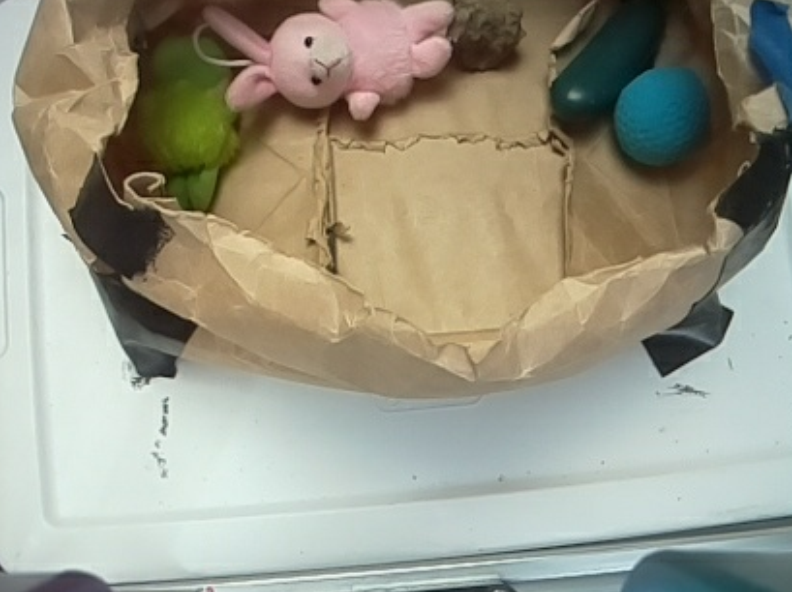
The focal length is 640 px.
Operator: Considering only width, is the teal ball too wide to pass between fingers opened to 20 millimetres? Yes or no?
Robot: Yes.
Operator: Horizontal direction for moving the teal ball to the pink plush? (left/right)
Robot: Left.
Operator: Please say whether the dark green cucumber-shaped toy is too wide for gripper fingers that open to 10 millimetres. Yes or no?
Robot: Yes.
Operator: Which is it in the photo: is the dark green cucumber-shaped toy to the left or to the right of the pink plush?
Robot: Right.
